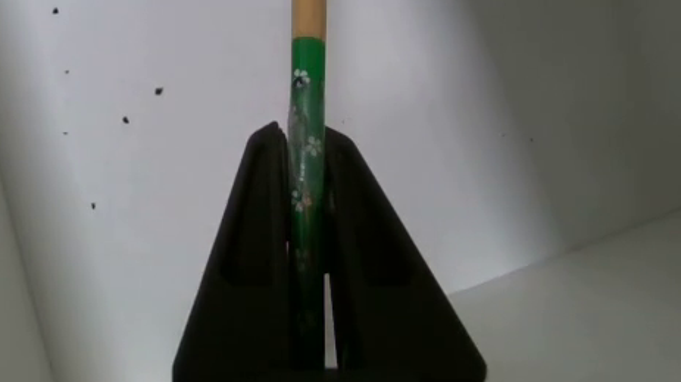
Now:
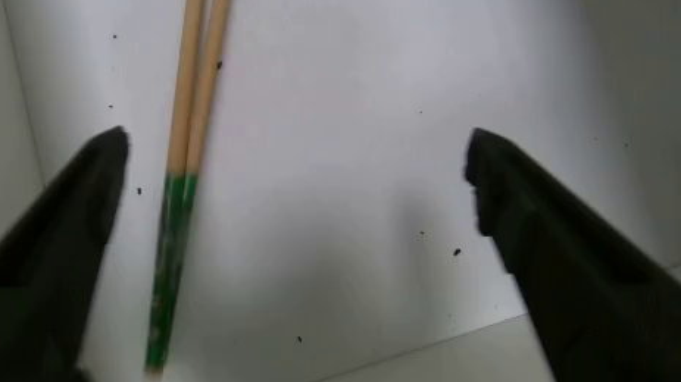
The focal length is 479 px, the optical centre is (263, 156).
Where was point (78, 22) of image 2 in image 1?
[36, 62]
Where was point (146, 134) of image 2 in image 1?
[97, 155]
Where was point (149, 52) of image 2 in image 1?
[98, 84]
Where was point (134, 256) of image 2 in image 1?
[89, 261]
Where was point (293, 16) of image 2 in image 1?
[222, 48]
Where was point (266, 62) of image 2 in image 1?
[200, 88]
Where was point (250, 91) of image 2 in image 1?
[187, 114]
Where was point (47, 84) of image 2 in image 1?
[11, 116]
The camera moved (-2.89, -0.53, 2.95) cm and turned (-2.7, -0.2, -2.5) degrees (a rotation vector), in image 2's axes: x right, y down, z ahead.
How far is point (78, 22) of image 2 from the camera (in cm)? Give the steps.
Same point in image 1: (36, 62)
Lens distortion: small
Without the rotation = (36, 62) rotated by (2.7, 0.2, 2.5) degrees = (40, 29)
Shift in x = 40 - 78 = -38 px
Pixels from centre = 40 - 263 = -223 px
Depth = (focal length * move right - pixels from centre * move ahead) / shift = (479 * (-2.89) - (-223) * 2.95) / (-38) = (-1384.31 - (-657.85)) / (-38) = -726.46 / (-38) = 19.1 cm
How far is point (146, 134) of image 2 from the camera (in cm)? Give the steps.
Same point in image 1: (97, 155)
Lens distortion: small
Without the rotation = (97, 155) rotated by (2.7, 0.2, 2.5) degrees = (99, 125)
Shift in x = 99 - 146 = -47 px
Pixels from centre = 99 - 263 = -164 px
Depth = (focal length * move right - pixels from centre * move ahead) / shift = (479 * (-2.89) - (-164) * 2.95) / (-47) = (-1384.31 - (-483.8)) / (-47) = -900.51 / (-47) = 19.2 cm
